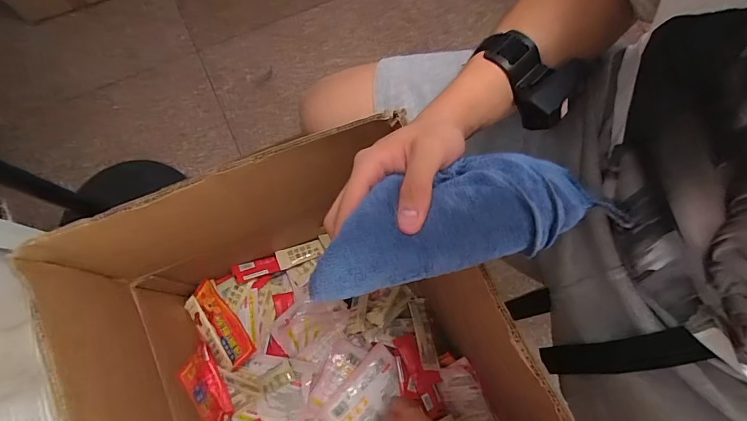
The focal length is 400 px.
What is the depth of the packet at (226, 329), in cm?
64.3
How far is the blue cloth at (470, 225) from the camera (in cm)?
29.2
